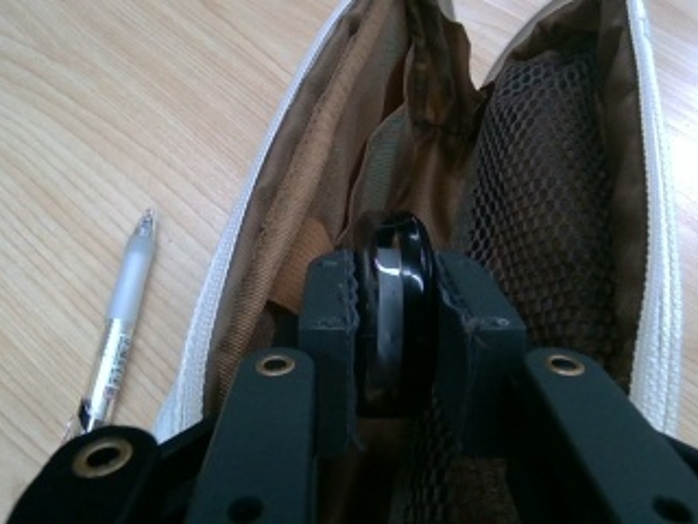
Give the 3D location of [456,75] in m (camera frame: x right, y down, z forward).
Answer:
(0.048, -0.082, 0.207)

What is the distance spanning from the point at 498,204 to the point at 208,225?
130 millimetres

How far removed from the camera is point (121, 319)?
7.39 inches

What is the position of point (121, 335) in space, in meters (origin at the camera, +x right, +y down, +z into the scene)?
(-0.089, 0.029, 0.186)

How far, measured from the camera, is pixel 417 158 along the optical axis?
0.225 meters

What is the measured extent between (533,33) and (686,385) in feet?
0.506

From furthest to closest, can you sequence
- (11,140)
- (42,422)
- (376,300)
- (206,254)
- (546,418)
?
(11,140), (206,254), (42,422), (376,300), (546,418)

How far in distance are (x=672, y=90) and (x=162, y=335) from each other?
30.9 cm

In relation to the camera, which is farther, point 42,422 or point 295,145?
point 42,422

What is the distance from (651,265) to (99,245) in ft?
0.676

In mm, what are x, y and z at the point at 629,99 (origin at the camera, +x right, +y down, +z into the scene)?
(65, -38, 109)

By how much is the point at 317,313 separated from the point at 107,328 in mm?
140

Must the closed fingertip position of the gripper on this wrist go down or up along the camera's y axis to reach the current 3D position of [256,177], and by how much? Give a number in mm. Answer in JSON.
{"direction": "up", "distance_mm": 24}

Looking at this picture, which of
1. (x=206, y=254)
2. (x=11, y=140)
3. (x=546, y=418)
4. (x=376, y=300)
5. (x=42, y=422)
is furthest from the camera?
(x=11, y=140)

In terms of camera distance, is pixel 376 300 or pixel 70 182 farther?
pixel 70 182

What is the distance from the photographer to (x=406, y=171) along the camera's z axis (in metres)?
0.210

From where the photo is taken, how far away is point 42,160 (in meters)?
0.228

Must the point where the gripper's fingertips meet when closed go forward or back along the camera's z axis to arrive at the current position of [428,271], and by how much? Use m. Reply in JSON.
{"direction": "back", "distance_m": 0.020}

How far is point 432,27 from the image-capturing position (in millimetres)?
189

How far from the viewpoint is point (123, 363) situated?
18.4 cm

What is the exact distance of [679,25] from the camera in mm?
306

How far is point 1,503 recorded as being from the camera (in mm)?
162

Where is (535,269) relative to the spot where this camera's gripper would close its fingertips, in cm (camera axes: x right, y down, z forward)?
(4.2, -0.4, 1.8)

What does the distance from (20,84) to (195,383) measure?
263mm

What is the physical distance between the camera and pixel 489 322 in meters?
0.075

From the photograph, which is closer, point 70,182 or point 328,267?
point 328,267

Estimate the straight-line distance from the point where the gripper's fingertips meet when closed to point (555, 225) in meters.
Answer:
0.052
